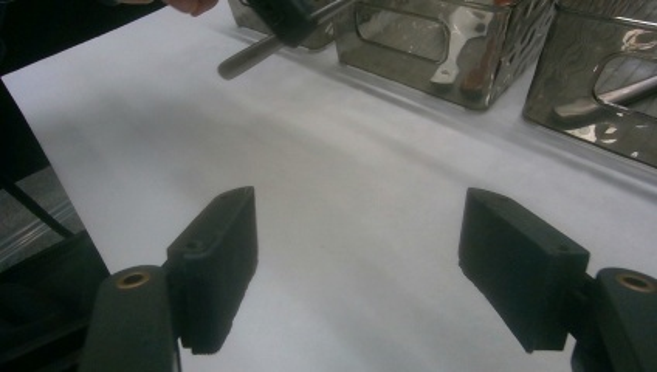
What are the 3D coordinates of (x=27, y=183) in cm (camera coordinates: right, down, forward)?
(-119.2, -1.0, 132.4)

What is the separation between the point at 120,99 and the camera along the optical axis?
0.345 m

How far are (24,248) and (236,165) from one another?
1.312 m

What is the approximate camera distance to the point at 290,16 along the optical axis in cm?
19.7

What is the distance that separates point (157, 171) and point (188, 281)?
22.9 cm

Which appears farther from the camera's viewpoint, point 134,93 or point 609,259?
point 134,93

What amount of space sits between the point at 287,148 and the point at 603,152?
210 mm

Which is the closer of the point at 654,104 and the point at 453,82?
the point at 654,104

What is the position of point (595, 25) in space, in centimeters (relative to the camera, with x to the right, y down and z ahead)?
(13.9, -8.3, 17.3)

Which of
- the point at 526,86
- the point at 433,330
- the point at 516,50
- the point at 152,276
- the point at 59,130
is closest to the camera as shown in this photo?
the point at 152,276

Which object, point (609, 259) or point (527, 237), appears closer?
point (527, 237)

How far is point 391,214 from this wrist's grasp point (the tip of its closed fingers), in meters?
0.098

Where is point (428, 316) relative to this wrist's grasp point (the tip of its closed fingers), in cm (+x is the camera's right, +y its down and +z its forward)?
(4.0, 5.7, 5.2)

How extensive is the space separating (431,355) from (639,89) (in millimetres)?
188

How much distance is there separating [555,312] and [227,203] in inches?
3.09

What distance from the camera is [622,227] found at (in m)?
0.177

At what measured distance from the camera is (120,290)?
0.198ft

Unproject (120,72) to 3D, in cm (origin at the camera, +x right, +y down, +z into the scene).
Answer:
(-24.0, -13.2, 38.5)

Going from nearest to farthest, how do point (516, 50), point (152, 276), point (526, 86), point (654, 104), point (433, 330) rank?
point (152, 276) → point (433, 330) → point (654, 104) → point (516, 50) → point (526, 86)

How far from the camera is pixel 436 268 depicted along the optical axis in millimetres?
179

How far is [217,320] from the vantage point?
69 mm

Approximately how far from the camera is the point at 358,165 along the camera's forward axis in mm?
236

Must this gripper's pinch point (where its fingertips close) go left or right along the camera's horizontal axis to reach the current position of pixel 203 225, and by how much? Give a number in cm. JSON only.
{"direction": "left", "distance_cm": 3.7}

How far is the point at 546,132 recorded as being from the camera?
22.7 centimetres

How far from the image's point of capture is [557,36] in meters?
0.190

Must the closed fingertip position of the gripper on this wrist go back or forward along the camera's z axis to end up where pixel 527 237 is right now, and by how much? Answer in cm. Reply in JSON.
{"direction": "back", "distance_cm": 4.0}

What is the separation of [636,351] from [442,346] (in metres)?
0.117
